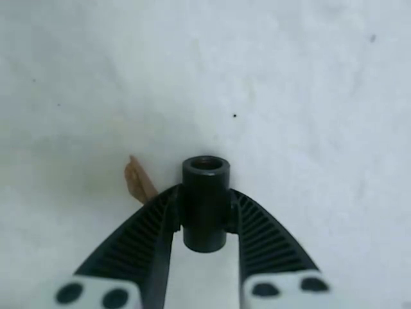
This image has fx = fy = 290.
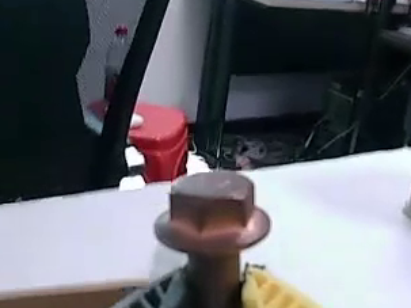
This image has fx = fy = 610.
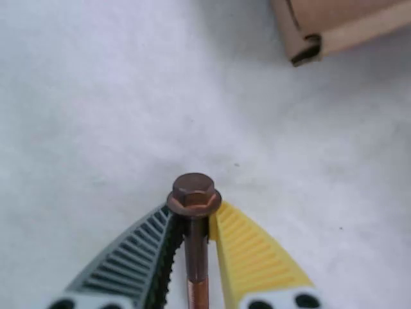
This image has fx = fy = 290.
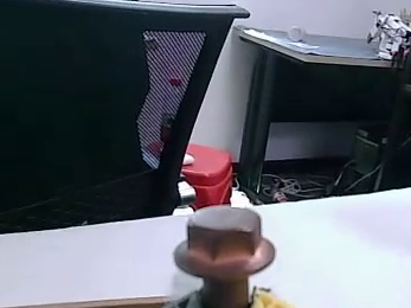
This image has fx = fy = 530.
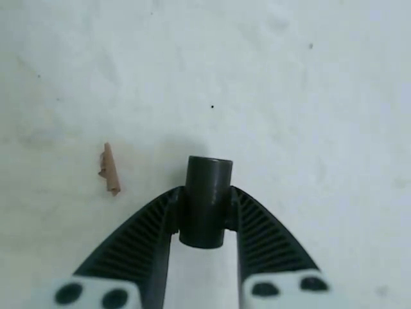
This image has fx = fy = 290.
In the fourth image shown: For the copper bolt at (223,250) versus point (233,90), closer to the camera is the copper bolt at (223,250).
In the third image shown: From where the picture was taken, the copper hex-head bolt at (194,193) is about 111 millimeters away.
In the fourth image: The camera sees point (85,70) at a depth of 646 millimeters.
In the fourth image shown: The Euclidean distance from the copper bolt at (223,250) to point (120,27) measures 550 millimeters.
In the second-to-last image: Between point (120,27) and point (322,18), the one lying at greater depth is point (322,18).
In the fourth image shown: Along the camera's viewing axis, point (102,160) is 721 millimeters out.
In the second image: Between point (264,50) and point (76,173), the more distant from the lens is point (264,50).
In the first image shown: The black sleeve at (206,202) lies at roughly 107 millimeters from the camera.
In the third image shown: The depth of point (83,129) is 149 millimeters.
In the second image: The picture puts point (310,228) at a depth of 514 millimeters.
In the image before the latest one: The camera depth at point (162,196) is 781 millimeters.
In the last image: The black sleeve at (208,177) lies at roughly 113 millimeters from the camera.
